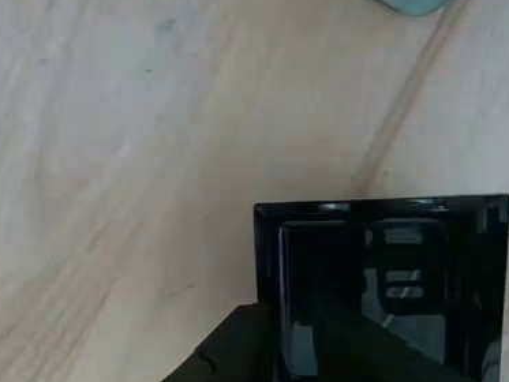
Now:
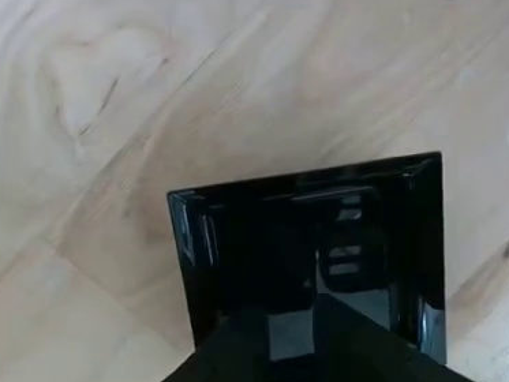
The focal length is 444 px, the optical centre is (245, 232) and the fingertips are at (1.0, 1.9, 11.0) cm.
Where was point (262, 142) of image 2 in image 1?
[31, 249]
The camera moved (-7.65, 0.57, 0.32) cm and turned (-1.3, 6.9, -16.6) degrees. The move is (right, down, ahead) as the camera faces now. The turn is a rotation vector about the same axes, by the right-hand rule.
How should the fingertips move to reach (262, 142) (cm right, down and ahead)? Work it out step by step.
Match in image 1: (31, 249)
Lens distortion: small
Without the rotation = (31, 249) rotated by (1.3, -6.9, 16.6) degrees = (-33, 166)
Disparity in x = -33 - 262 = -295 px
Pixels from centre = -33 - 245 = -278 px
Depth = (focal length · move right - pixels from centre · move ahead) / disparity = (444 · (-7.65) - (-278) · 0.32) / (-295) = (-3396.6 - (-88.96)) / (-295) = -3307.64 / (-295) = 11.2 cm
Right of the camera = (x - centre x) · depth / focal length = (262 - 245) · 11.2 / 444 = 0.4 cm
Down from the camera = (y - centre y) · depth / focal length = (142 - 232) · 11.2 / 444 = -2.3 cm
From the fingertips = (right, down, depth) - fingertips = (0.4, -2.3, 11.2) - (1.0, 1.9, 11.0) = (-0.6, -4.2, 0.2) cm
Between the fingers? no
